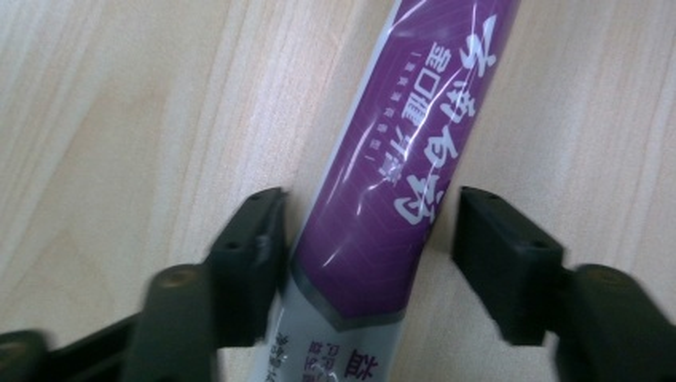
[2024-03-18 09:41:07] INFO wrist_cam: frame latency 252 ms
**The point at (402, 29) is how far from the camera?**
Approx. 80 mm

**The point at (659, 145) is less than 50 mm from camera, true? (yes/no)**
No

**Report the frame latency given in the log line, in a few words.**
252 ms

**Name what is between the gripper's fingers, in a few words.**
A purple and white package

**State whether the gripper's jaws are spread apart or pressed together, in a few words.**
Spread apart

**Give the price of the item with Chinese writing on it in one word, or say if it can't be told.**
Unknown

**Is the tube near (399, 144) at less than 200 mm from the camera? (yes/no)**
Yes

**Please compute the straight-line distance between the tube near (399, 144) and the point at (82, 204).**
Approx. 105 mm

